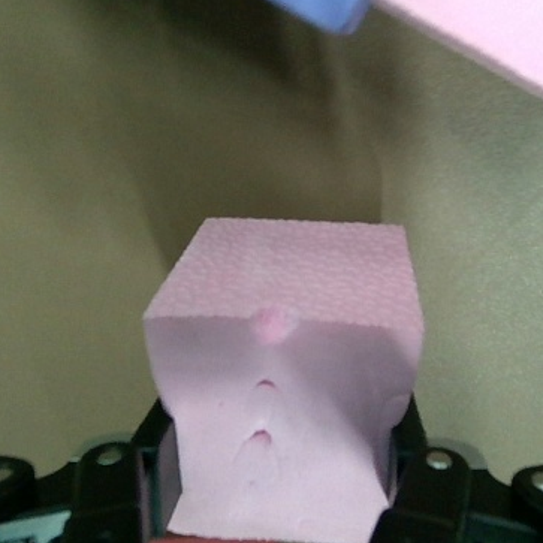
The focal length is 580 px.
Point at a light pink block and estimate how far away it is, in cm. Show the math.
Position in the image: (283, 325)
Endpoints: (155, 377), (412, 386)
Size in pixels = √((412 − 155)² + (386 − 377)²) = 257 px
Physical size ≈ 5.5 cm
Depth = focal length × physical size ÷ size in pixels = 580 × 5.5 ÷ 257 = 12.4 cm
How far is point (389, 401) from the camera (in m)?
0.12
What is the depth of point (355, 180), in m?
0.19
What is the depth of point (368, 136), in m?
0.18
